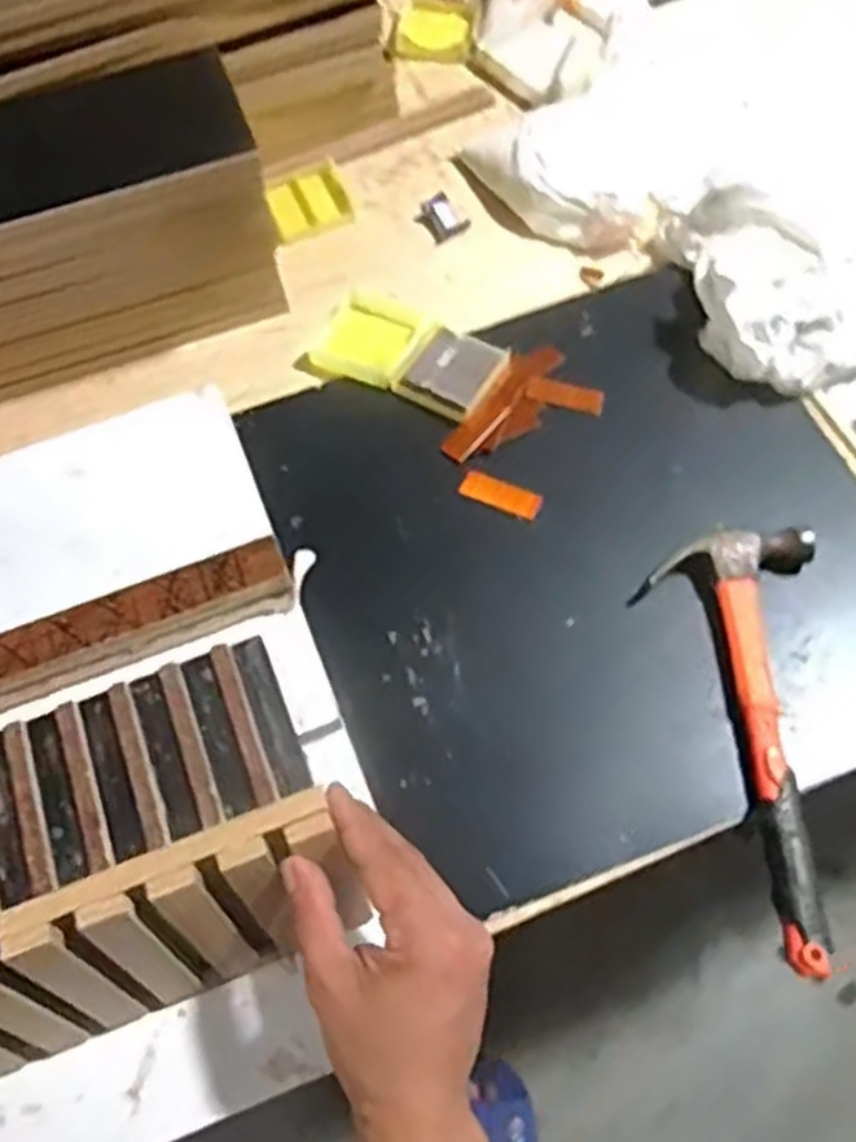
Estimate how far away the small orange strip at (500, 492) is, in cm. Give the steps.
Edge pixels: (461, 481), (540, 511)
True span: about 5.6 cm
Apparent span = sqrt((540 - 461)^2 + (511 - 481)^2) = 85 px
Focal length: about 920 px
Distance from the camera = focal length * true span / apparent span = 920 * 5.6 / 85 = 60.6 cm
